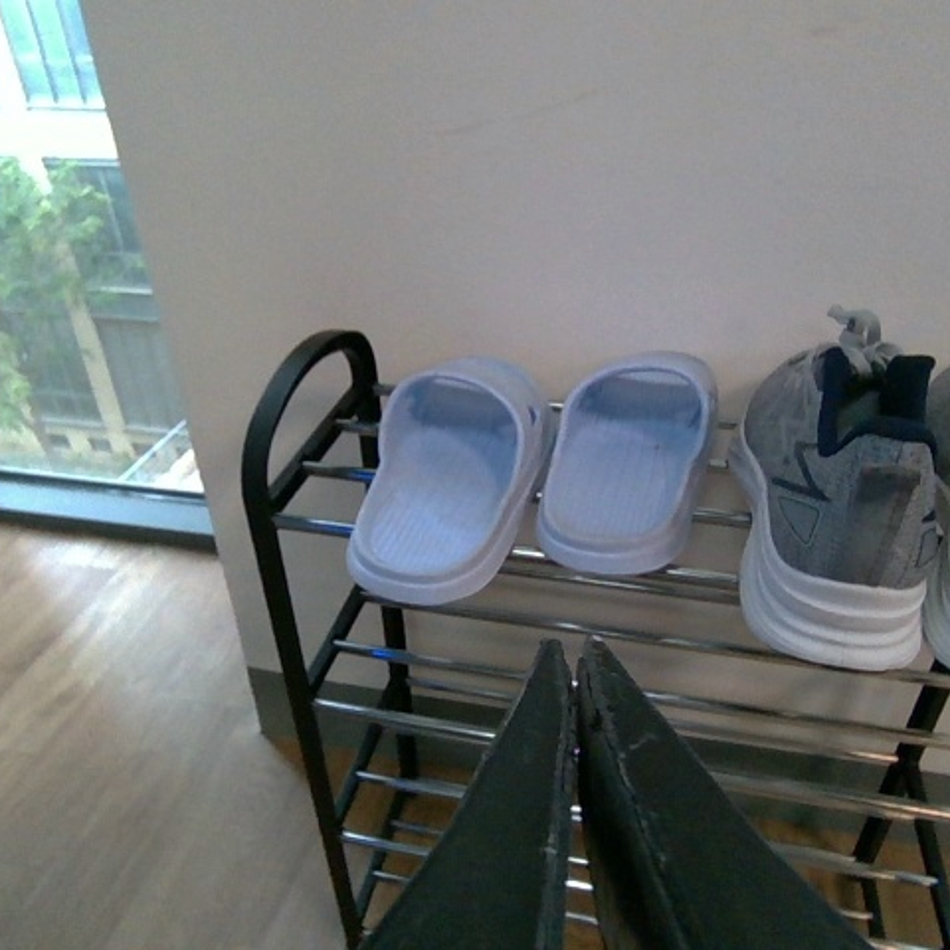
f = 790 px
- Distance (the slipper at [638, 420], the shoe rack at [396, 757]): 534 millimeters.
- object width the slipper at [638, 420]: 85 millimeters.
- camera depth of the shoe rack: 852 millimeters.
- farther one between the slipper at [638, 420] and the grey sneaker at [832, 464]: The slipper.
